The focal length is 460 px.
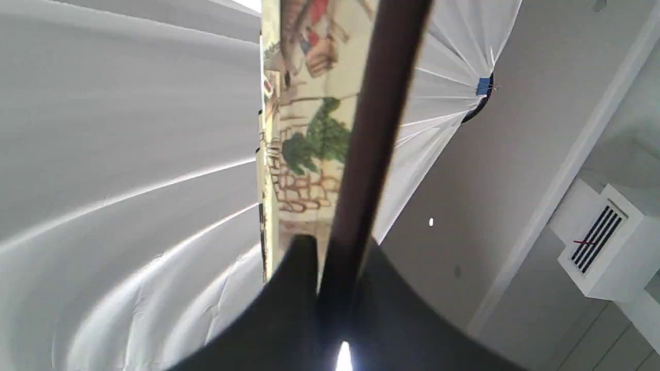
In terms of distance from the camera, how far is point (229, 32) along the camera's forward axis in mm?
1176

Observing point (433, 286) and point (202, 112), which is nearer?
point (202, 112)

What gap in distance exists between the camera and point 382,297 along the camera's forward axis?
0.277 feet

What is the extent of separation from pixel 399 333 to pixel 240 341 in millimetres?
24

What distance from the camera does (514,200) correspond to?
11.842ft

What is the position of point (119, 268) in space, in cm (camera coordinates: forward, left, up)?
(152.4, 66.6, -35.8)

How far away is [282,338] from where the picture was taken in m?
0.07

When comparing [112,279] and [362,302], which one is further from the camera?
[112,279]

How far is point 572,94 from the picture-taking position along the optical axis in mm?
3237

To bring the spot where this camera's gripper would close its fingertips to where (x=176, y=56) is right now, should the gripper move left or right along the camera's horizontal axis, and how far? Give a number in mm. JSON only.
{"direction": "left", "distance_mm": 376}

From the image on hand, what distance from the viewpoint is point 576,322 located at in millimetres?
4221

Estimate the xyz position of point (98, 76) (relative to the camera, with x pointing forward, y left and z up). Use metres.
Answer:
(1.150, 0.555, 0.202)

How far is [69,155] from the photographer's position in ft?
4.04

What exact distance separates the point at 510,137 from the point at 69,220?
10.417 feet

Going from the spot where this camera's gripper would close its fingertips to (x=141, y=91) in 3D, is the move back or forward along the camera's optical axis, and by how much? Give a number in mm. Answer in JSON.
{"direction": "forward", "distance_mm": 1076}

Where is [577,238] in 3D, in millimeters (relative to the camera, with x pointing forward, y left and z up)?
(3173, -1711, -542)

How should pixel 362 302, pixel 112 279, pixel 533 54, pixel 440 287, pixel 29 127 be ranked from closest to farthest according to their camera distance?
pixel 362 302
pixel 29 127
pixel 112 279
pixel 533 54
pixel 440 287

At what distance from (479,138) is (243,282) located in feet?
9.00

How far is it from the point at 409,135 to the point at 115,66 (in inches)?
35.83

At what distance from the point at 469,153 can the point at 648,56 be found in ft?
4.67

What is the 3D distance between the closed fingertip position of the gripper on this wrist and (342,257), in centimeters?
2.8

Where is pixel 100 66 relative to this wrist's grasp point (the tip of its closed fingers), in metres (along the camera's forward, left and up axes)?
(1.019, 0.548, 0.253)

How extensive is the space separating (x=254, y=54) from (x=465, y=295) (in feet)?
11.26

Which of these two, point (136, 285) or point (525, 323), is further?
point (525, 323)

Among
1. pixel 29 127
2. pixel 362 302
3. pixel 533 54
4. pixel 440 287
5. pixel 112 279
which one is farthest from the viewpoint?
pixel 440 287

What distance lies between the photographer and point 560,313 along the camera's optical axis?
13.317 feet

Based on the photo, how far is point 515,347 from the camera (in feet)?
13.66
